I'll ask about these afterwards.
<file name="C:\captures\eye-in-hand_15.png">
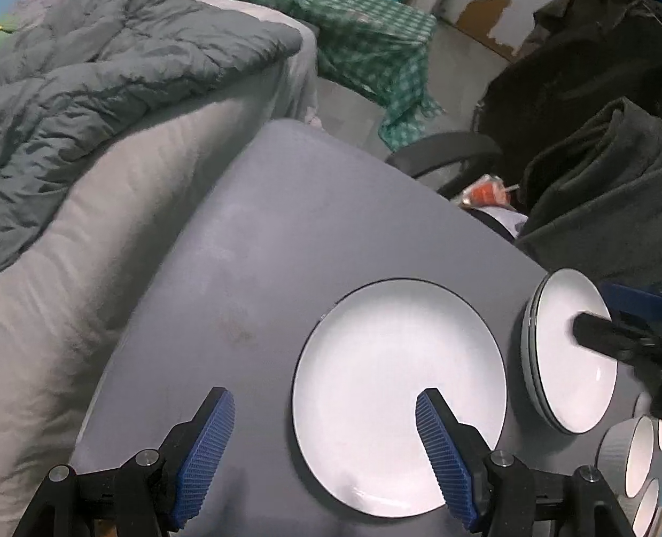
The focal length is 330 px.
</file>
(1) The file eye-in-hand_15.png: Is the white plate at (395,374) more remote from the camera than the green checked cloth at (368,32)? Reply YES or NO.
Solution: NO
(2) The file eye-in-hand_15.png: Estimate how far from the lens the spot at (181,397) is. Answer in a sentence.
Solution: Its depth is about 7.6 in.
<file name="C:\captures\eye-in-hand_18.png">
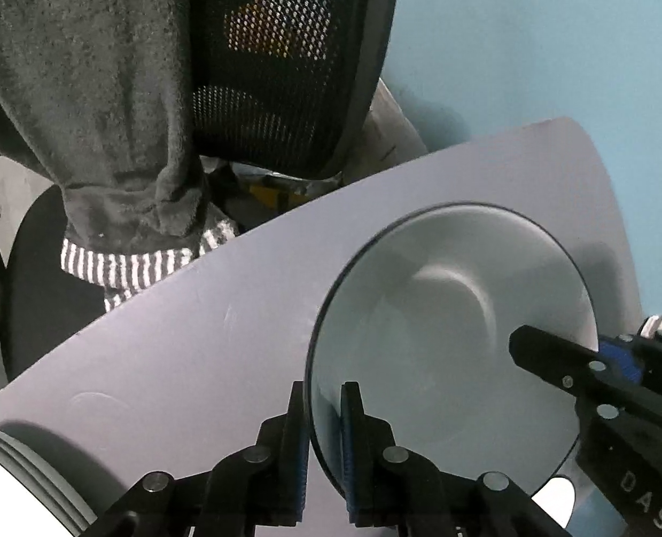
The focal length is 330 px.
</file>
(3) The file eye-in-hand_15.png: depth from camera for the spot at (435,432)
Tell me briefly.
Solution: Close to 3.6 in.
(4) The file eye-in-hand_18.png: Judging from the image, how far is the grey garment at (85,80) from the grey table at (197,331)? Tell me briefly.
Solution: ~8.5 in
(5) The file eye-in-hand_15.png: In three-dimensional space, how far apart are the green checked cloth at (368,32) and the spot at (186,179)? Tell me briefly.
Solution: Approximately 38.6 in.
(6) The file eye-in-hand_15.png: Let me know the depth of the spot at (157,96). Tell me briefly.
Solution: 19.0 in, roughly.
